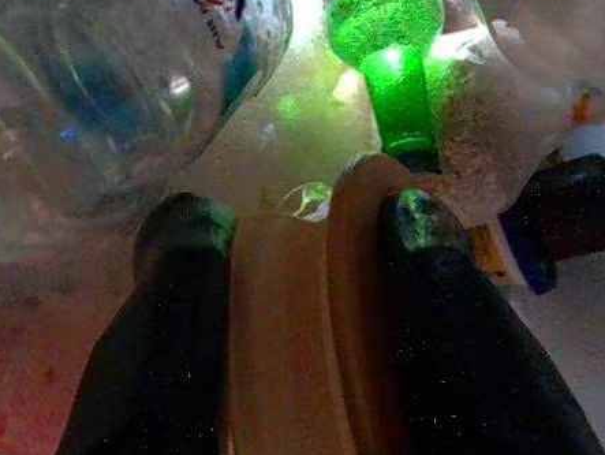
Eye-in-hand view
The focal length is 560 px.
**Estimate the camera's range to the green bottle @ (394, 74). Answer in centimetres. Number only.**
29.7

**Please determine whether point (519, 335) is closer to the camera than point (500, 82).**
yep

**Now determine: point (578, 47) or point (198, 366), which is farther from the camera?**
point (578, 47)

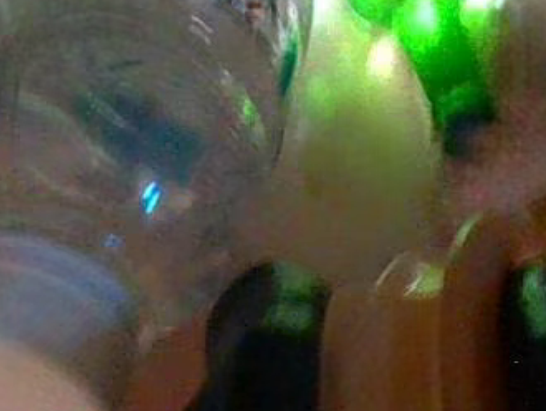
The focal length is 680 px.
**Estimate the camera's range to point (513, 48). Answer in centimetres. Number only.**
30.4

